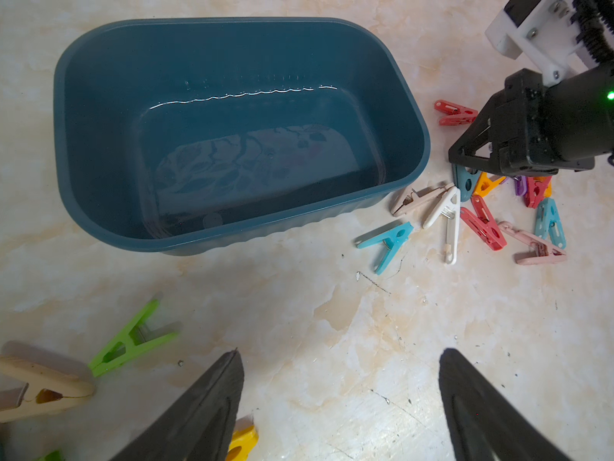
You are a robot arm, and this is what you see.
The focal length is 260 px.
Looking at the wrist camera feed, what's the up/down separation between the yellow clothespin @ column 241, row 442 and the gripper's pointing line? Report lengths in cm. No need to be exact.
10 cm down
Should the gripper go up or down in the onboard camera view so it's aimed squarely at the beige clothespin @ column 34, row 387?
down
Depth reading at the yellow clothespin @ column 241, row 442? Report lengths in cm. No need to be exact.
about 16 cm
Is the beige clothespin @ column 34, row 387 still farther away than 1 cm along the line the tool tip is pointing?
yes
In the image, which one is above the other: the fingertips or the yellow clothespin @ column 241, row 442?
the fingertips
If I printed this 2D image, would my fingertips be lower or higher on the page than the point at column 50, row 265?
lower
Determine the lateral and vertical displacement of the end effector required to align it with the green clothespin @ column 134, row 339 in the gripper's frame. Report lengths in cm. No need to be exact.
13 cm left and 5 cm down
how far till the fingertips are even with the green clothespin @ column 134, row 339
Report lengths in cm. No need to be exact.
about 6 cm
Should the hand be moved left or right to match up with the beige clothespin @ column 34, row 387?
left
